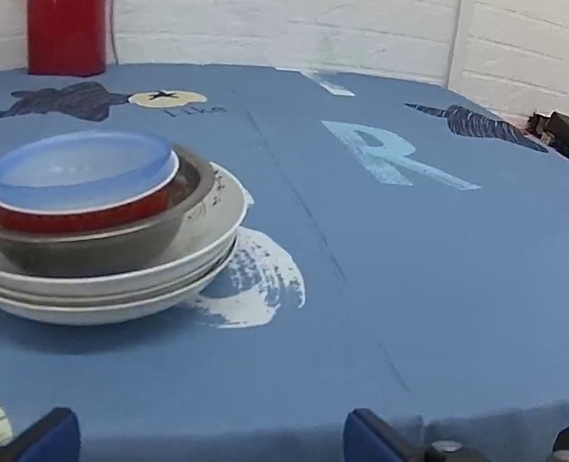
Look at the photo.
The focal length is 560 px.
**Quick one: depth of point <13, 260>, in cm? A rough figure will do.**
26 cm.

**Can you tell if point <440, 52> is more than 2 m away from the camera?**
No.

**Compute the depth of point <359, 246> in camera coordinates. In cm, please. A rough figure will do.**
41 cm.

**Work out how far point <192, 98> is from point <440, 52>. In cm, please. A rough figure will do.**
60 cm.

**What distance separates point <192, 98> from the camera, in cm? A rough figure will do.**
76 cm.

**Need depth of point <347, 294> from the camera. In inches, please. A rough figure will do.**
14 in.

